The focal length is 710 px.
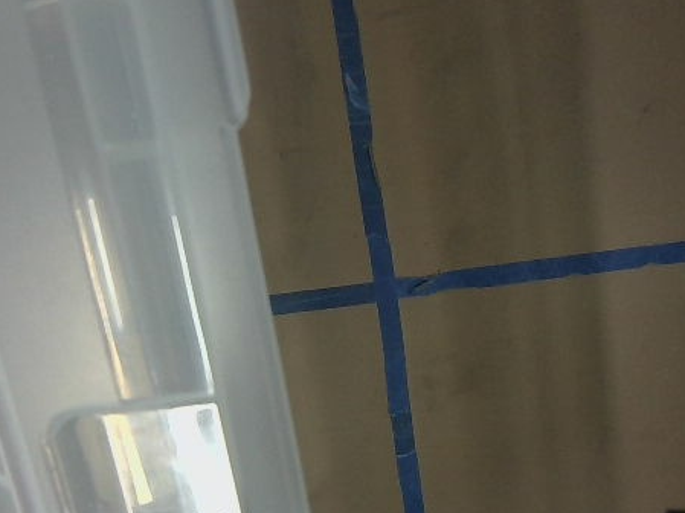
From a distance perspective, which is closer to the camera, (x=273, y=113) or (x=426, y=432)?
(x=273, y=113)

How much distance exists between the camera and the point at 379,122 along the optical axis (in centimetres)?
31.1

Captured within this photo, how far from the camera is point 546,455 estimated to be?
0.342 meters

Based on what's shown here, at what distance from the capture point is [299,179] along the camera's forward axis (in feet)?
1.043

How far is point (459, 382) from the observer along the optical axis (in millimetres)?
335

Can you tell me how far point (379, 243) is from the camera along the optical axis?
323 millimetres

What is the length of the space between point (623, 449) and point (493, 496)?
2.68 inches

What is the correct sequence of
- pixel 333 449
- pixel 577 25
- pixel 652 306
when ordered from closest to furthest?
pixel 577 25
pixel 652 306
pixel 333 449

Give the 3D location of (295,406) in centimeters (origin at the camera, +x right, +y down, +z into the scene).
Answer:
(-2.3, 7.2, 34.2)

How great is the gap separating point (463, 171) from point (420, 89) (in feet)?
0.132

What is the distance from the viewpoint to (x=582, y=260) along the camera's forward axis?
31.9 cm

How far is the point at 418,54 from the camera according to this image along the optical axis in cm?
30.3

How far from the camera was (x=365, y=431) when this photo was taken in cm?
34.3

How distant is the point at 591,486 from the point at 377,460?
0.108m

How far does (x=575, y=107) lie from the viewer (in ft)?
1.000

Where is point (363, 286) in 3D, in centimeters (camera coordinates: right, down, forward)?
(1.0, 1.4, 32.7)

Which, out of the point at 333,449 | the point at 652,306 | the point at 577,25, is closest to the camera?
the point at 577,25

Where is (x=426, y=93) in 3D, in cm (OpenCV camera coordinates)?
(3.6, -7.0, 30.7)

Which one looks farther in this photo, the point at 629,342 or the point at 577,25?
the point at 629,342

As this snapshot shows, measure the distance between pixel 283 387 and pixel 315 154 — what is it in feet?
0.364

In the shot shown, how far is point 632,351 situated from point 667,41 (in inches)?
5.52
